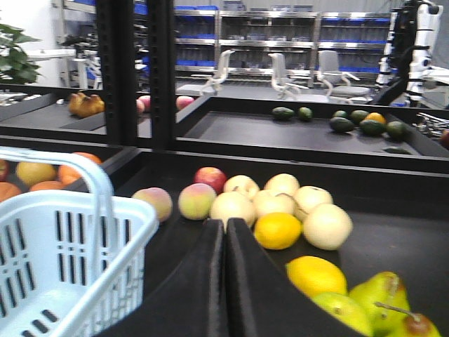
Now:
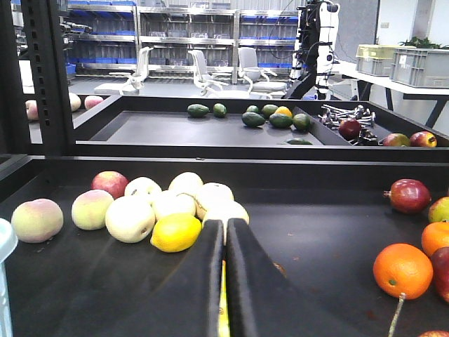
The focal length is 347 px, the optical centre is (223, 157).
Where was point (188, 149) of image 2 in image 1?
[280, 151]
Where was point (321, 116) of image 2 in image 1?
[417, 125]
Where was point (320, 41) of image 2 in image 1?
[416, 44]
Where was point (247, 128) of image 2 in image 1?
[334, 134]
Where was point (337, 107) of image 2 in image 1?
[434, 115]
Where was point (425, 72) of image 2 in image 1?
out of view
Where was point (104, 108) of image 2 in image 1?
[197, 108]
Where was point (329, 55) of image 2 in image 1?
[425, 60]
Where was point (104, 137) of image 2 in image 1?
[196, 135]
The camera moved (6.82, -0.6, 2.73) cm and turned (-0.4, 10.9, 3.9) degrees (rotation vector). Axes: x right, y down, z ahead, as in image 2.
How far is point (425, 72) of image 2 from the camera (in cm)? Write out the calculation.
Same point in image 1: out of view, so can't triangulate
Depth ≈ 213.0 cm
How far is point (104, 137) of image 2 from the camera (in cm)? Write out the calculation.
Same point in image 1: (196, 135)
Lens distortion: small
With the camera's turn undone = (196, 135) rotated by (0.4, -10.9, -3.9) degrees = (126, 136)
Disparity in x = 126 - 104 = 22 px
Pixels from centre = 126 - 223 = -97 px
Depth = (focal length · move right - pixels from centre · move ahead) / disparity = (347 · 6.82 - (-97) · 2.73) / 22 = (2366.54 - (-264.81)) / 22 = 2631.35 / 22 = 119.6 cm
